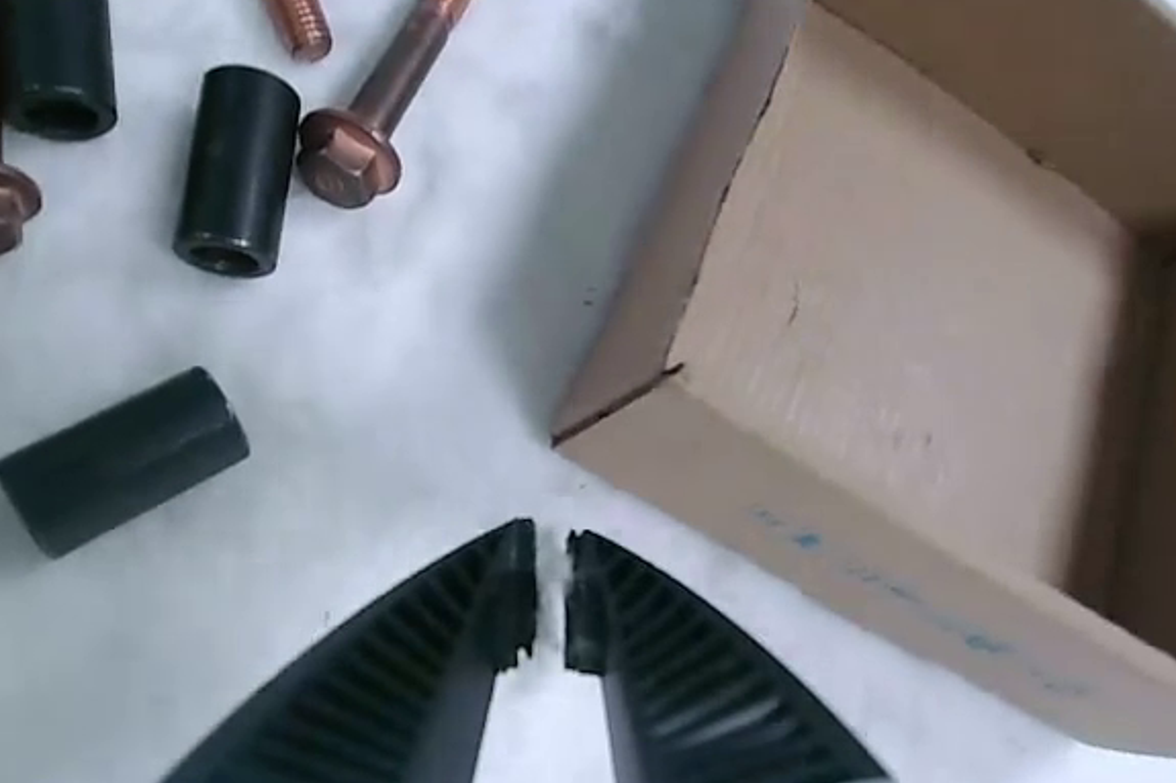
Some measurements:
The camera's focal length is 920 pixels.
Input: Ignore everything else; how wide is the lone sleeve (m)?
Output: 0.017 m
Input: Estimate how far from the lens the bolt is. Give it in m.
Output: 0.181 m
